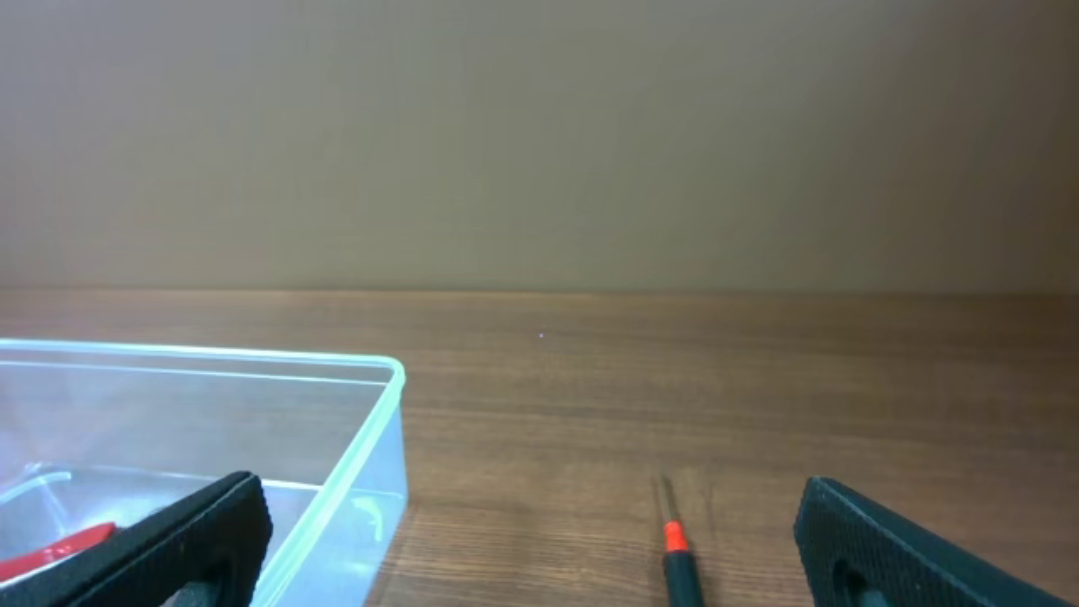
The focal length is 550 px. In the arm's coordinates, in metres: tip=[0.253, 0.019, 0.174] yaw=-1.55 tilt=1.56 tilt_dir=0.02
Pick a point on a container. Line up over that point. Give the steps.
Container: at (132, 420)
Spot straight below the gripper: below the image
Error right in the image ≈ -0.275 m
Error up in the image ≈ 0.220 m
Image right, in the arm's axes = (cos(yaw), sin(yaw)) = (cos(-1.55), sin(-1.55)) = (0.021, -1.000)
Image up, in the arm's axes = (-sin(yaw), cos(yaw)) = (1.000, 0.021)
Move = error right * image right + error up * image up = -0.275 * (0.021, -1.000) + 0.220 * (1.000, 0.021) = (0.214, 0.280) m
New position = tip + move = (0.253, 0.019) + (0.214, 0.280) = (0.467, 0.299) m
Length of the move = sqrt(0.214^2 + 0.280^2) = 0.352 m
Lined up before the move (within 0.02 m)? 0.352 >= 0.02, so no
